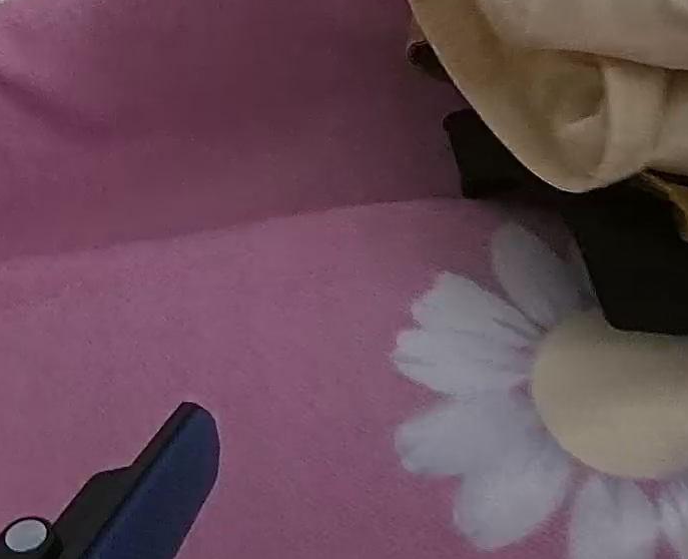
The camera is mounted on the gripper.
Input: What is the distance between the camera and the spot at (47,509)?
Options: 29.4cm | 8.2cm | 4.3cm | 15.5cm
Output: 15.5cm
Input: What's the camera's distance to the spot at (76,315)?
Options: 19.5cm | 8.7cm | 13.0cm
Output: 19.5cm
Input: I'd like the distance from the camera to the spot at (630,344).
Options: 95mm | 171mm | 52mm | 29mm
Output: 171mm
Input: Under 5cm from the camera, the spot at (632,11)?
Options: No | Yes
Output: No
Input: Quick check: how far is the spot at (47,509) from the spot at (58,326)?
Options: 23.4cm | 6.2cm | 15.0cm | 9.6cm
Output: 6.2cm
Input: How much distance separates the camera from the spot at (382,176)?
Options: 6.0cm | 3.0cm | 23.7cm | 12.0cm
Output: 23.7cm
